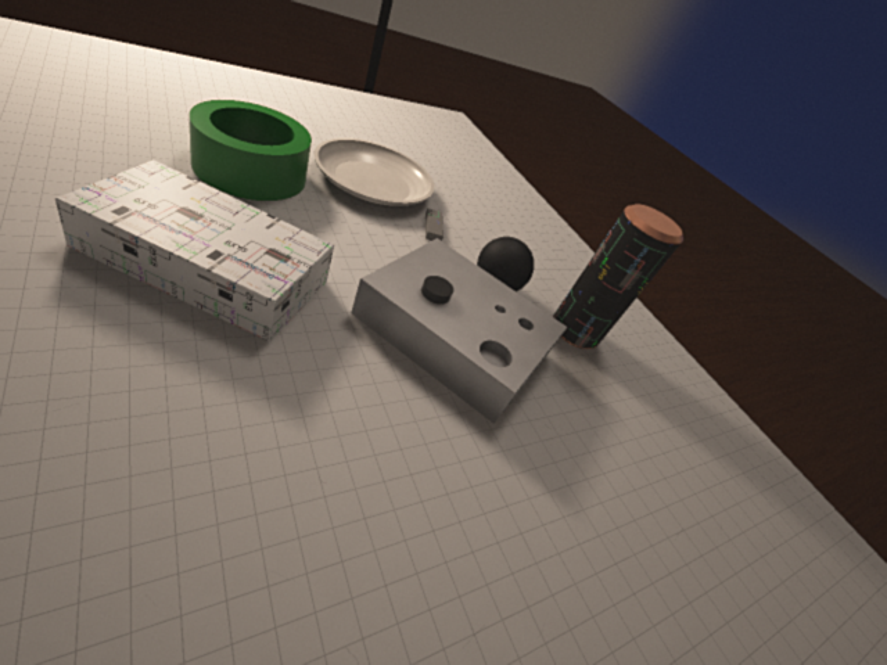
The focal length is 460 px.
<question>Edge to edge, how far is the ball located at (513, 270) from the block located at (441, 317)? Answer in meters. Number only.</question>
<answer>0.015</answer>
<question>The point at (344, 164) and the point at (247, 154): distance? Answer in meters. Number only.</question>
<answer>0.156</answer>
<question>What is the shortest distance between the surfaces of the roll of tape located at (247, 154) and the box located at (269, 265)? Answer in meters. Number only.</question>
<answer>0.053</answer>
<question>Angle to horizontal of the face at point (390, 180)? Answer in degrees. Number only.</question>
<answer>0</answer>
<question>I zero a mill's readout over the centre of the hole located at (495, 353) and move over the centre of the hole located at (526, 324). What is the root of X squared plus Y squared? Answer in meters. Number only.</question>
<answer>0.054</answer>
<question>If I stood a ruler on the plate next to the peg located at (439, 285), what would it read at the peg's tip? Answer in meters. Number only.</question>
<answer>0.008</answer>
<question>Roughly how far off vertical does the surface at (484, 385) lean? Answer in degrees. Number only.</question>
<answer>0</answer>
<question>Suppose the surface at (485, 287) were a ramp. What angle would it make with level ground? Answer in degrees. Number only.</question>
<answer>0</answer>
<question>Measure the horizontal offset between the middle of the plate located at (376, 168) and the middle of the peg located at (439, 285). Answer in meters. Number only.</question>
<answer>0.237</answer>
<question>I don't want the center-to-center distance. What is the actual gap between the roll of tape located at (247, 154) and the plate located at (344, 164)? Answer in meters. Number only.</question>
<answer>0.010</answer>
